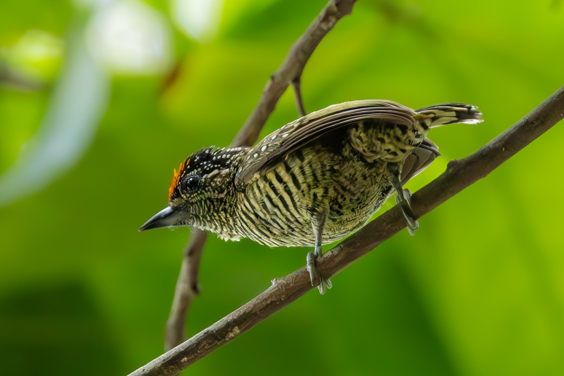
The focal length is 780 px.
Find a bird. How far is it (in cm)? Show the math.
Location: (311, 176)
Edges: (139, 229), (480, 119)
Size in pixels = √((480 - 139)² + (229 - 119)²) = 358 px
True size ≈ 8.6 cm
Depth = focal length · true size / size in pixels = 780 · 8.6 / 358 = 18.7 cm
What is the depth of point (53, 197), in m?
0.231
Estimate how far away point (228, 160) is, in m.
0.207
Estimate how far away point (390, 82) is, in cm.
22.8
